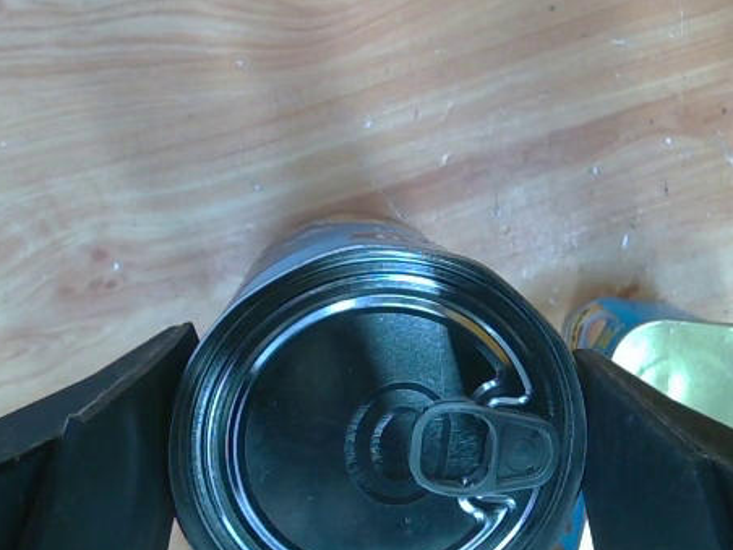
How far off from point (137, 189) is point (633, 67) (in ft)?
0.603

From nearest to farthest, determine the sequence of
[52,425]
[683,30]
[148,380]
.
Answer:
[52,425] → [148,380] → [683,30]

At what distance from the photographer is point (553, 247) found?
0.234 m

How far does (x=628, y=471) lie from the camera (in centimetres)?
10.7

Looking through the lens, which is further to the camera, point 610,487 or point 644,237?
point 644,237

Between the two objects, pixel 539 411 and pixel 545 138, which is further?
pixel 545 138

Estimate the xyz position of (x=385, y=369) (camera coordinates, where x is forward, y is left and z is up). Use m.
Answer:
(0.126, -0.004, -0.019)

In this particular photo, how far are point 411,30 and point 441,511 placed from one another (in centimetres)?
16.4

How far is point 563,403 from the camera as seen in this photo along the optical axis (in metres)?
0.124

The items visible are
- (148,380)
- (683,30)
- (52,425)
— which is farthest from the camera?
(683,30)

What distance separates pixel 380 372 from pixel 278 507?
34 mm

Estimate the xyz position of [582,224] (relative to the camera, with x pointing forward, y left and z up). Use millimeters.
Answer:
(233, -81, 19)

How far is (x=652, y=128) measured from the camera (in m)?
0.228

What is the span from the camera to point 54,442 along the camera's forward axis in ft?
0.274

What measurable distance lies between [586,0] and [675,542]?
192mm

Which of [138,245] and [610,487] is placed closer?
[610,487]

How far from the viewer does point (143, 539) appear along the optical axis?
109 mm

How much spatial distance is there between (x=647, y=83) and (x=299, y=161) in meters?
0.129

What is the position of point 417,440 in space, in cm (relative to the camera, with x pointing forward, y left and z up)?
(12.4, -1.0, -3.2)

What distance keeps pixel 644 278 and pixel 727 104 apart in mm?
70

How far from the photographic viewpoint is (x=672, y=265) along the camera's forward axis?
0.236 metres

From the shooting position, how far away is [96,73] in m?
0.223

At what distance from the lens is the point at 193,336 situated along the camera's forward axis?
0.145 meters
